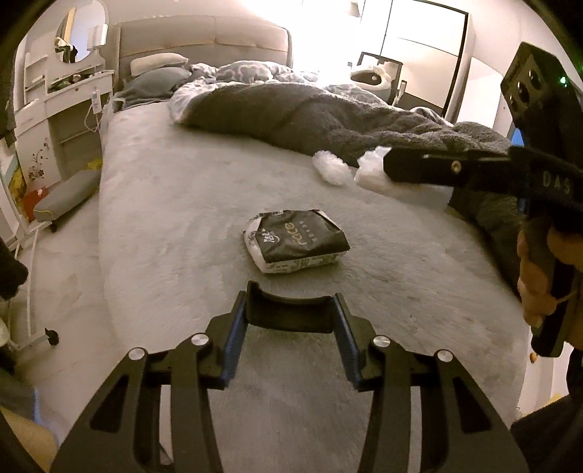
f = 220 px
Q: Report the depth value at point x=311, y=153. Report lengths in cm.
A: about 33.6 centimeters
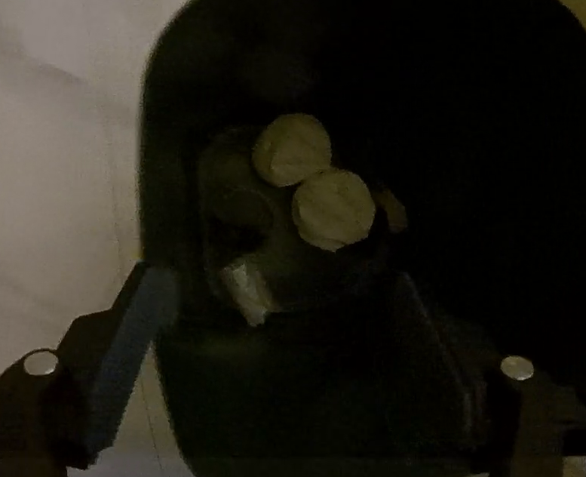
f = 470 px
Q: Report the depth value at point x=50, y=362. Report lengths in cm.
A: about 7.6 centimeters
